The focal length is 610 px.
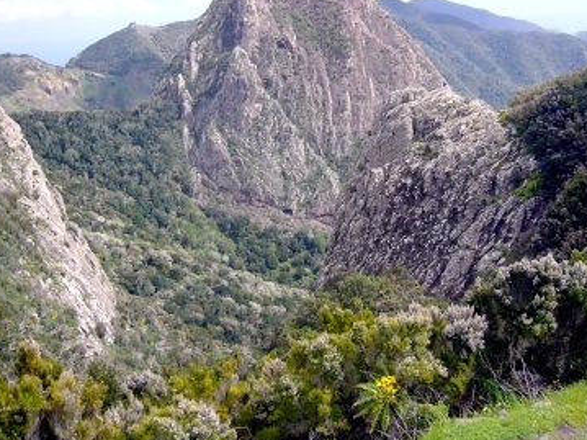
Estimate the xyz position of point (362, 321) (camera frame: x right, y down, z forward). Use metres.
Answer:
(1.48, 2.16, 13.19)

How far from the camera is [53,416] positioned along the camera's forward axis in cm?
1093

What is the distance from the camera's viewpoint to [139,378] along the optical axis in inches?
628

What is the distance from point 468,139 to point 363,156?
1325cm

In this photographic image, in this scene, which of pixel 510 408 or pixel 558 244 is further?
pixel 558 244

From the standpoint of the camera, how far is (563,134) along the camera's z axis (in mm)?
34310

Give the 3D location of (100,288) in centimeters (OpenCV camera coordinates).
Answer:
(-2239, 793, 7263)

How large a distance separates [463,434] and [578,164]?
26.9 meters

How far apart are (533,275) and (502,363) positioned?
197cm

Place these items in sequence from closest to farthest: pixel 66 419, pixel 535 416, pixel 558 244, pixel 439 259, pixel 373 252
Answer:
1. pixel 535 416
2. pixel 66 419
3. pixel 558 244
4. pixel 439 259
5. pixel 373 252

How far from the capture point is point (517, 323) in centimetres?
1206

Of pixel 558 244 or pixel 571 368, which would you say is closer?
pixel 571 368

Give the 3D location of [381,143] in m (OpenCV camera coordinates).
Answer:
(7.34, -6.38, 50.30)

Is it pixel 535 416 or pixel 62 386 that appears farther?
pixel 62 386

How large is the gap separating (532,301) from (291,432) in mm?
5374

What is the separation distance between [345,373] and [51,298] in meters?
51.0

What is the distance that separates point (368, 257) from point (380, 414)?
1301 inches

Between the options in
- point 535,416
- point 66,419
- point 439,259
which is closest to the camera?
point 535,416

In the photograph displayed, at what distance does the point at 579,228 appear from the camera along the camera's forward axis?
29.0m

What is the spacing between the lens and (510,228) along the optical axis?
108 feet

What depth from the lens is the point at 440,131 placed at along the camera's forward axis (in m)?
45.4

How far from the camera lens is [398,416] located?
1094 centimetres

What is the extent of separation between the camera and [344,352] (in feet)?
40.6
